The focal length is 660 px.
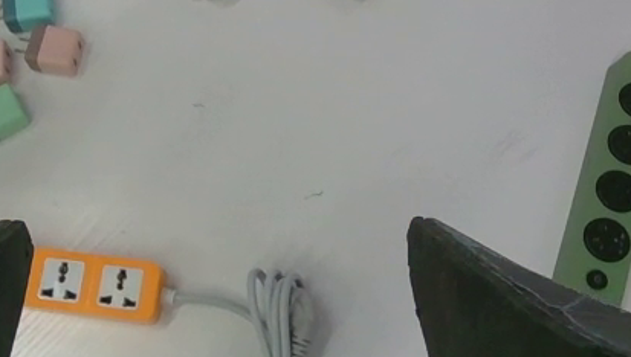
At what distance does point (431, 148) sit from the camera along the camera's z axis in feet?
2.03

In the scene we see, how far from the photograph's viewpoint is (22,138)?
0.58 metres

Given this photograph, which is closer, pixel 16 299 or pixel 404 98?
pixel 16 299

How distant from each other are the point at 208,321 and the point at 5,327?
435 mm

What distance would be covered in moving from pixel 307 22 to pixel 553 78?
23.6 centimetres

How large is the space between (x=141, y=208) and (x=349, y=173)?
18.8cm

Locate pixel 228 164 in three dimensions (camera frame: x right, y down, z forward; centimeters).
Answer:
(-8.0, -1.3, 59.5)

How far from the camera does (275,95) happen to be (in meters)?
0.62

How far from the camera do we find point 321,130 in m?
0.61

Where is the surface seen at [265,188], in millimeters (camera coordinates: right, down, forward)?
(-46, 9, 591)

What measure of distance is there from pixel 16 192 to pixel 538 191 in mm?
466

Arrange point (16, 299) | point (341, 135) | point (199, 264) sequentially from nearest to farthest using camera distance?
1. point (16, 299)
2. point (199, 264)
3. point (341, 135)

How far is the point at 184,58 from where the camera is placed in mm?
622

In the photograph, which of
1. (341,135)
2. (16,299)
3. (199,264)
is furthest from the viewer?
(341,135)

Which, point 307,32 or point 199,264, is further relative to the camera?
point 307,32

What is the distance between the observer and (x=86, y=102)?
0.60 meters

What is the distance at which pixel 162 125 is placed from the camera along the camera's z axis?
0.60m

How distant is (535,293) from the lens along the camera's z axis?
4.04 inches

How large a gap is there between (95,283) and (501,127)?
0.39 meters

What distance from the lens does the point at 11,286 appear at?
5.12 inches

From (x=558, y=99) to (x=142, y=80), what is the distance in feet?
1.27

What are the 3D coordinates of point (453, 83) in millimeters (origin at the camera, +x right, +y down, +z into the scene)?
(126, -90, 640)

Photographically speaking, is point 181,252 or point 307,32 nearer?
point 181,252
